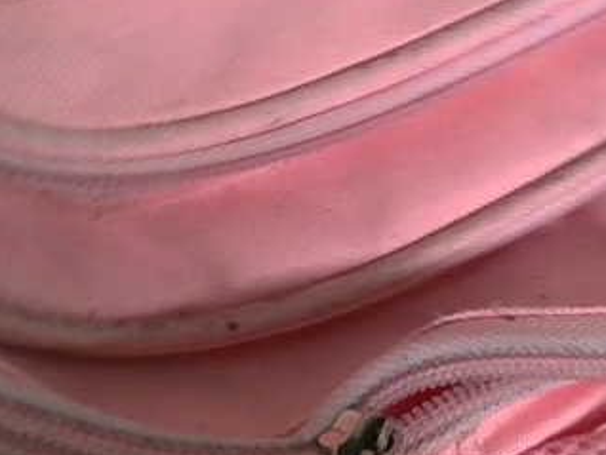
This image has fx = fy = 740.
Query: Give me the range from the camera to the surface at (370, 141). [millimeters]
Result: Depth: 130 mm.
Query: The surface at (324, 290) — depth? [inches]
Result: About 5 in.
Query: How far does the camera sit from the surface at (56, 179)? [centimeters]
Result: 12 cm or so.
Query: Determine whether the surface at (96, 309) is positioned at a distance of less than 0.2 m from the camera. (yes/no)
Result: Yes
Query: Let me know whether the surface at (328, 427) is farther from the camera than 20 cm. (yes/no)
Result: No
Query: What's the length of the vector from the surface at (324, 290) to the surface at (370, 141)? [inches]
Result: About 1 in, straight-line.
